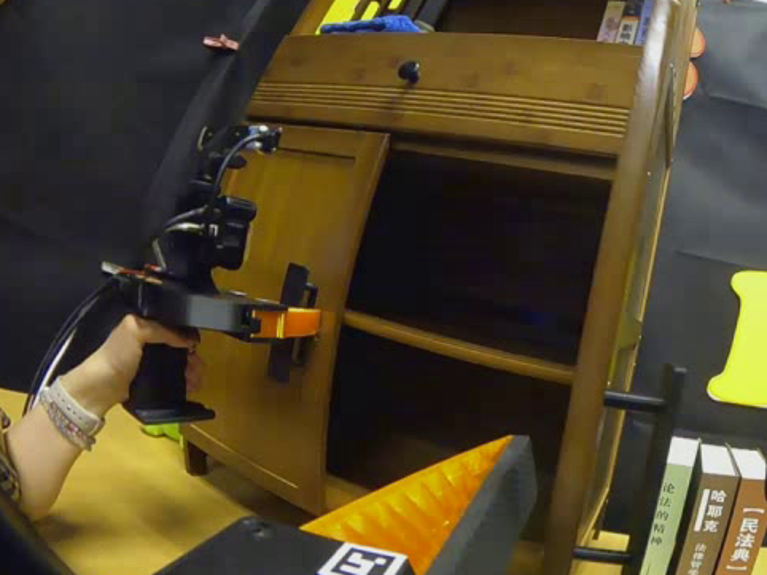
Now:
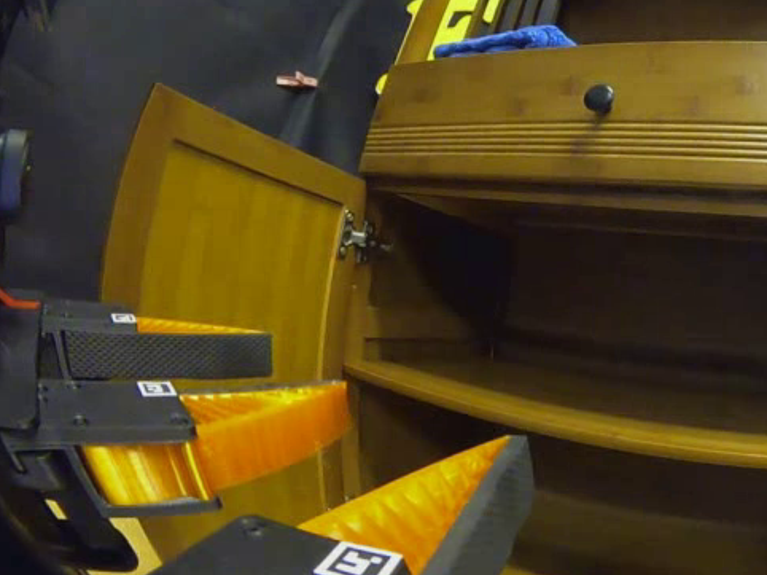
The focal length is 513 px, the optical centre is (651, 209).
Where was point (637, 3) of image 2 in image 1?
[508, 5]
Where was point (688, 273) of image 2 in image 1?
[499, 234]
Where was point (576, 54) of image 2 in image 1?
[414, 38]
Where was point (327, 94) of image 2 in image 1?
[243, 57]
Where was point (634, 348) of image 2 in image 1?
[446, 294]
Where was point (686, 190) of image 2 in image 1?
[452, 140]
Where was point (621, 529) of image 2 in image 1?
[424, 459]
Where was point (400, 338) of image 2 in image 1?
hidden
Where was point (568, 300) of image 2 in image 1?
[400, 249]
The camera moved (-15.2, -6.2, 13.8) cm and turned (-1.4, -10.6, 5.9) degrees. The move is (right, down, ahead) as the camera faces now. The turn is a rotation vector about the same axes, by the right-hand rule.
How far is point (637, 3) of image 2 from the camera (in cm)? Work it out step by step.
Same point in image 1: (508, 5)
Lens distortion: too large to triangulate
Estimated depth: about 93.7 cm
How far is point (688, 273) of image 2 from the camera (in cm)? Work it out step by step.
Same point in image 1: (499, 234)
Lens distortion: too large to triangulate
Estimated depth: about 76.6 cm
